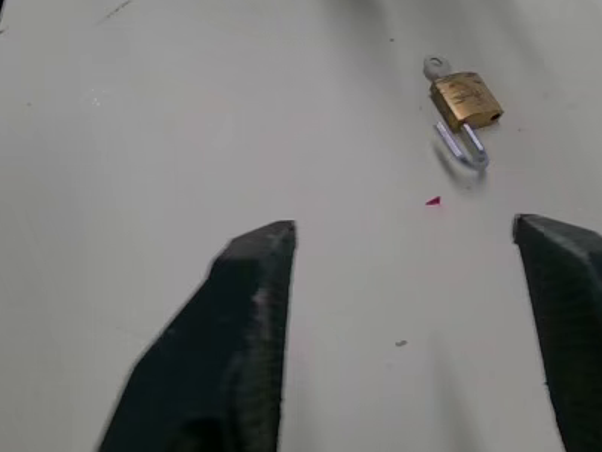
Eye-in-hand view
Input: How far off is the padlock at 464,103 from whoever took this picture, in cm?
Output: 22.2 centimetres
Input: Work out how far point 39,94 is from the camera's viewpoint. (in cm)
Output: 22.8 centimetres
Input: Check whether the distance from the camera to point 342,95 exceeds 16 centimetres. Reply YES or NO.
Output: YES
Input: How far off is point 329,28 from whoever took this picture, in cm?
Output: 25.1 centimetres
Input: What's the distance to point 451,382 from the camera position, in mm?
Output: 179 millimetres
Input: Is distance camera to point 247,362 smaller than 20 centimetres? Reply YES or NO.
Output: YES
